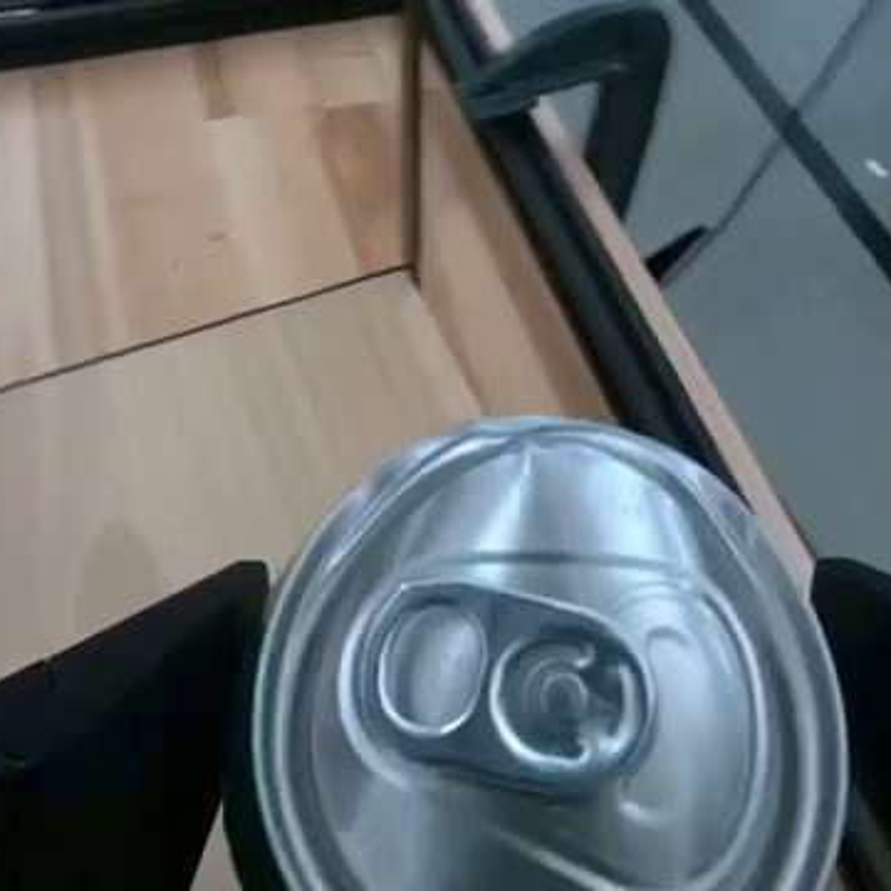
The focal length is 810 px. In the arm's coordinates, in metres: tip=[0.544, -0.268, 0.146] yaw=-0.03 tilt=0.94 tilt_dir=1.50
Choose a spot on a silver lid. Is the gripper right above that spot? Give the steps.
Silver lid: pixel (543, 657)
Where the gripper would land: (554, 587)
Offset right in the image ≈ -0.005 m
Offset up in the image ≈ -0.018 m
Image right, in the arm's axes = (cos(yaw), sin(yaw)) = (cos(-0.03), sin(-0.03)) = (1.000, -0.030)
Image up, in the arm's axes = (-sin(yaw), cos(yaw)) = (0.030, 1.000)
Move = offset right · image right + offset up · image up = -0.005 · (1.000, -0.030) + (-0.018) · (0.030, 1.000) = (-0.006, -0.018) m
Target = tip + move = (0.544, -0.268) + (-0.006, -0.018) = (0.538, -0.286) m
Distance to move = √((-0.006)² + (-0.018)²) = 0.019 m
Lined up (within 0.02 m)? 0.019 < 0.02, so yes
